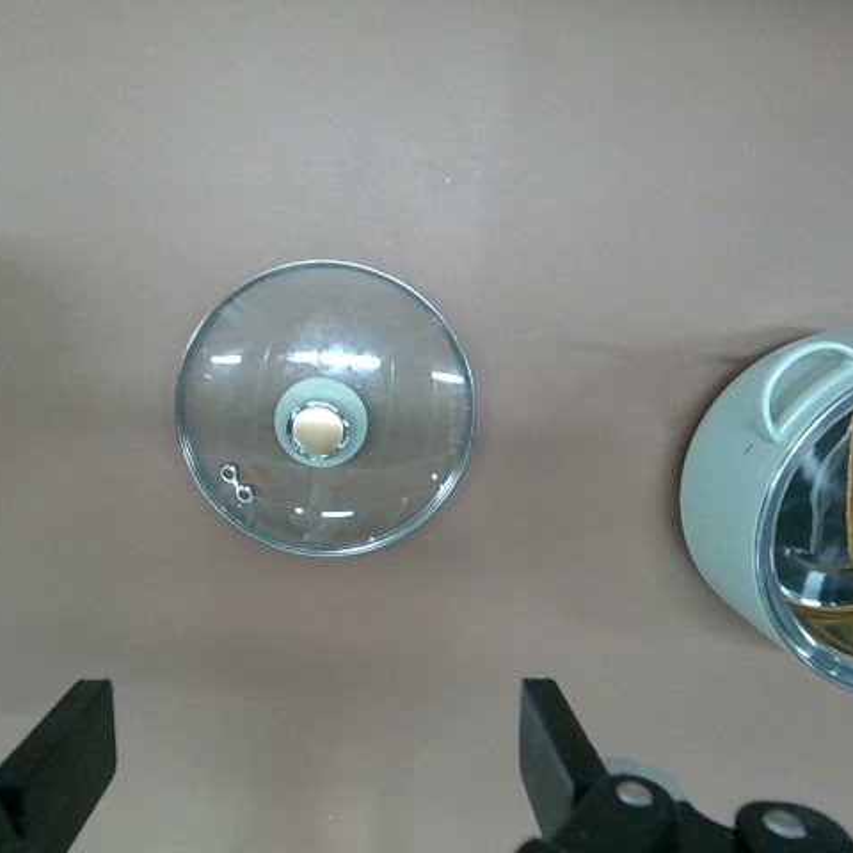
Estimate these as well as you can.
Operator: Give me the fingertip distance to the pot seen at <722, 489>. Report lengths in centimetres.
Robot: 41.0 centimetres.
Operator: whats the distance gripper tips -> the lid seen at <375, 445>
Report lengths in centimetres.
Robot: 40.2 centimetres.
